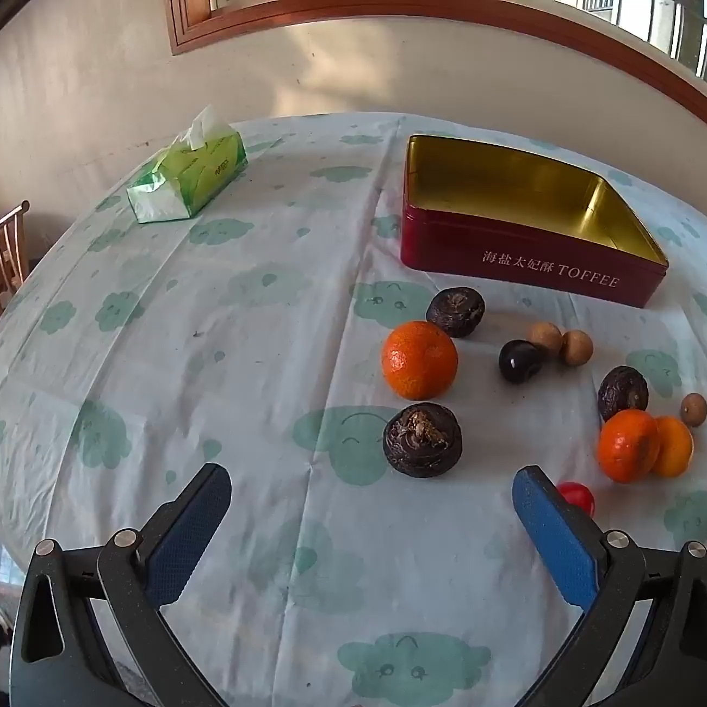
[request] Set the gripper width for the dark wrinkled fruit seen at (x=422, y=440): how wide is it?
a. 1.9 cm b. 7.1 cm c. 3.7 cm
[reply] c
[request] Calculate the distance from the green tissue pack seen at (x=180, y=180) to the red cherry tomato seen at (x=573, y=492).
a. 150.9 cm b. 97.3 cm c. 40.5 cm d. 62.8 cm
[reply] c
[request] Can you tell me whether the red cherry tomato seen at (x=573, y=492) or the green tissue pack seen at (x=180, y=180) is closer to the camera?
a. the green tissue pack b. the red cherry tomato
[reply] b
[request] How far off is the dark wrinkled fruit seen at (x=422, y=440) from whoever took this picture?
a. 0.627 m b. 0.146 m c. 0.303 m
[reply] b
